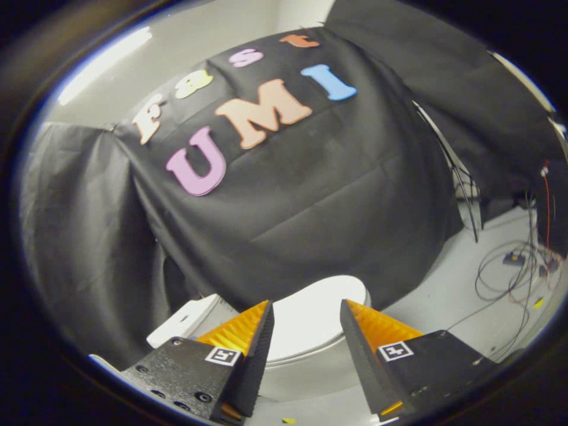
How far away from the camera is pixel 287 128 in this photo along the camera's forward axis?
69.5cm

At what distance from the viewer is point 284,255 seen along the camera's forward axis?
28.35 inches

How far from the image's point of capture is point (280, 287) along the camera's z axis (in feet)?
2.407

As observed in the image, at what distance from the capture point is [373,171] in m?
0.633

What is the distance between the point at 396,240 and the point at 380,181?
268 mm

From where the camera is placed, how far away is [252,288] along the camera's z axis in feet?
2.476

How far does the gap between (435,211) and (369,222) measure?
308mm

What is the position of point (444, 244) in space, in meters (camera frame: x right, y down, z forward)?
(0.759, 0.169, 0.657)

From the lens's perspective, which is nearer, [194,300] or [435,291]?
[435,291]

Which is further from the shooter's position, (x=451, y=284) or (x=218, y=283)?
(x=218, y=283)

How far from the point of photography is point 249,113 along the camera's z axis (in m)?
0.717

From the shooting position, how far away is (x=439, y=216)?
59.7cm

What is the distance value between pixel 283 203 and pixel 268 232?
140mm

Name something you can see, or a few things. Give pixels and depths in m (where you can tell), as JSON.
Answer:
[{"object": "bowl", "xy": [303, 376]}, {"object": "thin stand leg", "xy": [460, 189]}, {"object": "white tank", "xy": [185, 319], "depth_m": 0.401}]

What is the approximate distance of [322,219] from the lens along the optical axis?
2.240 ft

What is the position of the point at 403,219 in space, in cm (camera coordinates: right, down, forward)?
(45.1, 2.5, 62.4)

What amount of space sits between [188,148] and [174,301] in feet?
2.556

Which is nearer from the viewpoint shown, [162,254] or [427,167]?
[427,167]
